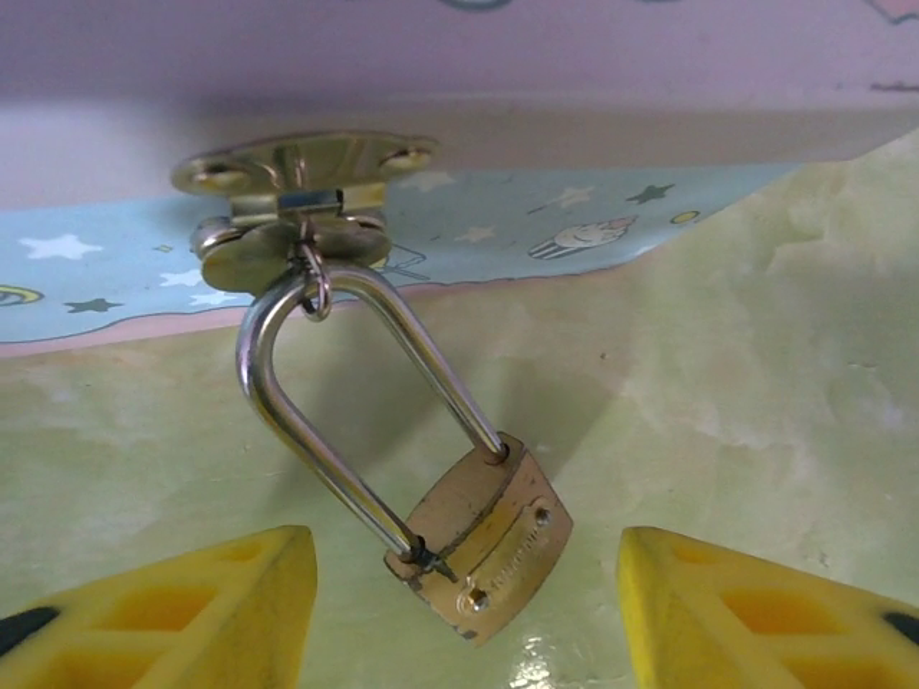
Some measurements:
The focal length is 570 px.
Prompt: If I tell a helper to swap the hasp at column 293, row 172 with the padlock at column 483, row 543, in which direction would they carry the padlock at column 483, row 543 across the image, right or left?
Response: left

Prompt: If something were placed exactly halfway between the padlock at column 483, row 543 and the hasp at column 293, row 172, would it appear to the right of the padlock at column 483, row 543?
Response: no

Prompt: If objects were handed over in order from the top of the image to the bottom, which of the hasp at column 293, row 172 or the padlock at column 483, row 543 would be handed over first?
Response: the hasp

